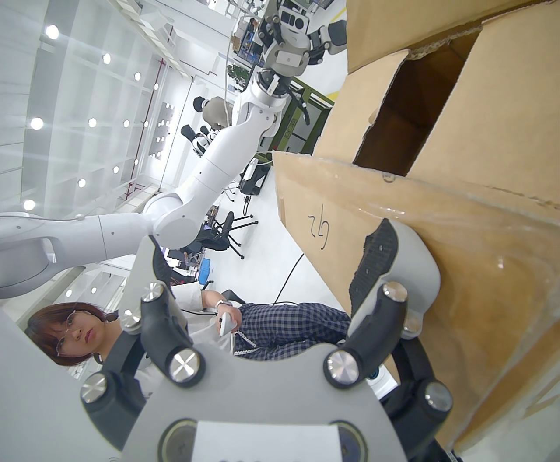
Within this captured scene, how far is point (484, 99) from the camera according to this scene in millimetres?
112

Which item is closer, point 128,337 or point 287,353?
point 128,337

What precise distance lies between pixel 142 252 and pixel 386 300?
0.110m

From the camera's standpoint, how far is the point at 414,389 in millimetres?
60

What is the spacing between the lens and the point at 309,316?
0.696 meters

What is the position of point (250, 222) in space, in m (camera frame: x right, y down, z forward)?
(-0.336, 0.016, 3.072)

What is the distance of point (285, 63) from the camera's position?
1.091 feet

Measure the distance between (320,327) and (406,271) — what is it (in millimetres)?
694

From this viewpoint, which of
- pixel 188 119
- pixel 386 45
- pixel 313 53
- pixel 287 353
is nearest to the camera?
pixel 386 45

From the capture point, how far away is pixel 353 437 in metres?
0.044

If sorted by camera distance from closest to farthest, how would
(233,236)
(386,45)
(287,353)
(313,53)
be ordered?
(386,45), (313,53), (287,353), (233,236)

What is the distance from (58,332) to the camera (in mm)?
519

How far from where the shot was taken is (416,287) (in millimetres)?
75

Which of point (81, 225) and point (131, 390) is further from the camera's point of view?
point (81, 225)

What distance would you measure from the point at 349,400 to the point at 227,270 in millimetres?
3649

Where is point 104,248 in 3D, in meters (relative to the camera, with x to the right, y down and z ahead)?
(-0.327, 0.053, 0.396)

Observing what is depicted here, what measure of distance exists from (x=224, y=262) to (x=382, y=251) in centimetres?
399.6

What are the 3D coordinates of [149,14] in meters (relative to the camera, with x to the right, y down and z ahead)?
(-2.453, -4.164, 3.840)

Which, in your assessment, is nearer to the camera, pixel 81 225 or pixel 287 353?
pixel 81 225

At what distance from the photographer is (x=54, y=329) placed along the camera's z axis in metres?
0.517

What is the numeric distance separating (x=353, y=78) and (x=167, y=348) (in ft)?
1.116

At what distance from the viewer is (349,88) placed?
27.2cm

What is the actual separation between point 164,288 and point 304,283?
5.072ft
